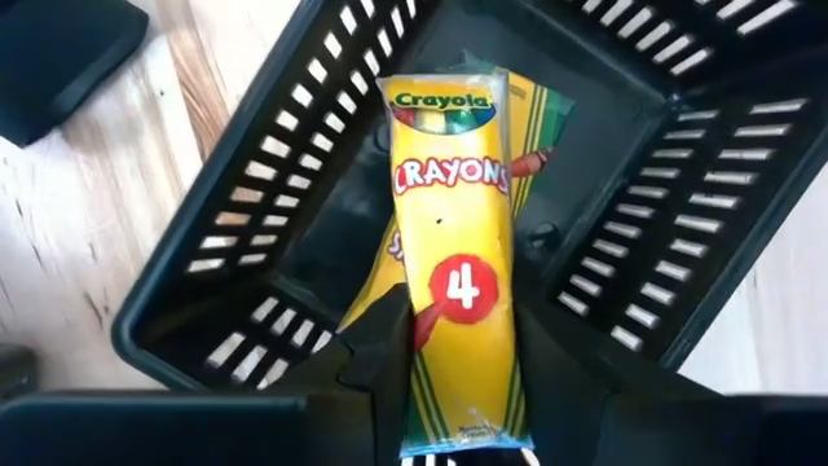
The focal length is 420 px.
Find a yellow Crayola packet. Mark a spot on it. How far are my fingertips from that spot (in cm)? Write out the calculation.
Where the fingertips would meet: at (455, 309), depth ~ 11.0 cm
Yellow Crayola packet: at (446, 109), depth ~ 10.4 cm
Ahead = object depth - fingertip depth = 10.4 - 11.0 = -0.6 cm
Right of the fingertips ~ -0.3 cm
Down from the fingertips ~ -5.0 cm
Distance = sqrt(ahead**2 + right**2 + down**2) = sqrt((-0.6)**2 + (-0.3)**2 + (-5.0)**2) = 5.0 cm
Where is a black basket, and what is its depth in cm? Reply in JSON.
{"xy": [688, 161], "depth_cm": 12.6}
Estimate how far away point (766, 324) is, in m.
0.16
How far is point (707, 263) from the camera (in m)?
0.10
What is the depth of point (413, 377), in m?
0.09
